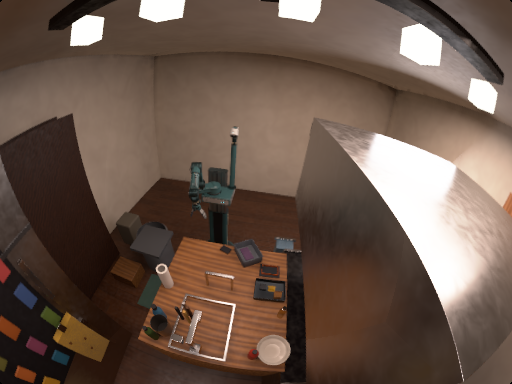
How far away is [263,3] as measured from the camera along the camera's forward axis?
0.728m

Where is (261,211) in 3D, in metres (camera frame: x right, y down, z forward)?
(0.105, 0.372, 3.649)

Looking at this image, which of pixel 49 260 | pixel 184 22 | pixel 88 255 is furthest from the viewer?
pixel 88 255

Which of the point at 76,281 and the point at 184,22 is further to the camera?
the point at 76,281

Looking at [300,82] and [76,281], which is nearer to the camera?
[76,281]

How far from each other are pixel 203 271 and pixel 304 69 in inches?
131.07

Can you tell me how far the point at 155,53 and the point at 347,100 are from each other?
3578 mm

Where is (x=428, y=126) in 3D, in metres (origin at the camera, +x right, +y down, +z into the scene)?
(2.568, -0.975, 1.918)

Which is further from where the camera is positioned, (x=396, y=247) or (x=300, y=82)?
(x=300, y=82)

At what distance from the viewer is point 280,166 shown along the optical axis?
3.846 metres

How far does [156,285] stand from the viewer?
6.757 feet

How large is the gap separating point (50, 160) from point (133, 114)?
2056 mm

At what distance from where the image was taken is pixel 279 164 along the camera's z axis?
382.4 cm

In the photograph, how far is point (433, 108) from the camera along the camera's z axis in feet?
5.765

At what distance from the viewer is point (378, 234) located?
37.1cm

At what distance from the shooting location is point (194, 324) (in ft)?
2.672

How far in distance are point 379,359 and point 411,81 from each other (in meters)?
2.765

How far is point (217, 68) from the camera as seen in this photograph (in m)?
2.902

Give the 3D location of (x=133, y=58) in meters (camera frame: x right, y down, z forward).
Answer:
(-2.087, -2.274, 2.236)

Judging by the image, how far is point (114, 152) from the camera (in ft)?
8.218

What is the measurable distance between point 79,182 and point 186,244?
145.8 centimetres

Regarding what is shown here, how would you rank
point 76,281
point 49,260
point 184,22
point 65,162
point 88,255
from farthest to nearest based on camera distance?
point 88,255
point 76,281
point 65,162
point 184,22
point 49,260

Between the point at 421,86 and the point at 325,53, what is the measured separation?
1340 millimetres
